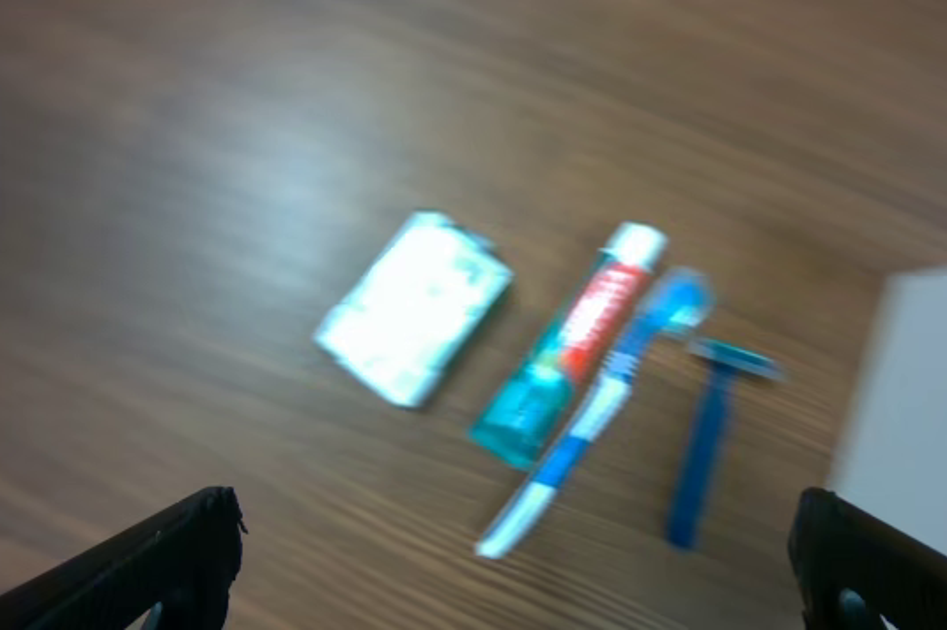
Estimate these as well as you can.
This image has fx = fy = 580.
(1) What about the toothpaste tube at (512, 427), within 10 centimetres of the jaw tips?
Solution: No.
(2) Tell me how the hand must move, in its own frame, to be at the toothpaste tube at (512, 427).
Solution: 0.4 centimetres to the left, 11.5 centimetres down, 17.4 centimetres forward.
